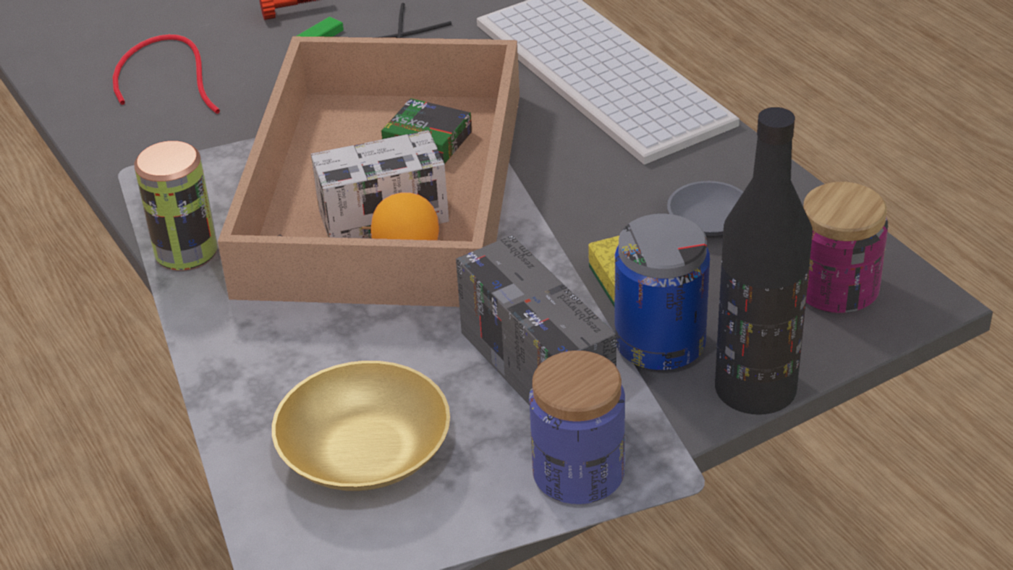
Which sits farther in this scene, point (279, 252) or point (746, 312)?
point (279, 252)

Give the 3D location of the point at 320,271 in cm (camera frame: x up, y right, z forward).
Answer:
(1.3, -18.3, 163.0)

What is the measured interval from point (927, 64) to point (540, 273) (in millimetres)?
2299

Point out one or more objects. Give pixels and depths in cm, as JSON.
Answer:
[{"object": "bowl", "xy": [361, 424], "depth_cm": 151.4}, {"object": "box", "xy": [375, 180], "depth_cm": 168.4}]

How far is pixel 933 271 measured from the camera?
165.7 centimetres

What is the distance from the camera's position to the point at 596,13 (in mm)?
2041

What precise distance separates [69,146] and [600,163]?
0.606m

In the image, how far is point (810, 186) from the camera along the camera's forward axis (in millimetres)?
1774

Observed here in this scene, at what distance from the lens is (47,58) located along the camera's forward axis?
2037mm

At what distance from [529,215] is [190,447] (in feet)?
4.017

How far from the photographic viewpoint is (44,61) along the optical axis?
203.2cm

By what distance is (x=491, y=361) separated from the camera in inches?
61.81

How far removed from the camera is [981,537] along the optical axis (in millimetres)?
2565

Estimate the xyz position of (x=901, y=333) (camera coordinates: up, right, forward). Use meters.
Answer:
(-0.046, 0.379, 1.589)

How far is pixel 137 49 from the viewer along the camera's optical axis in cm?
204.0

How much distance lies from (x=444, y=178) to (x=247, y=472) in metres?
0.397

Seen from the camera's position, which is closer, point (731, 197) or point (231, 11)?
point (731, 197)

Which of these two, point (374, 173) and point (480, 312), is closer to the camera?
point (480, 312)
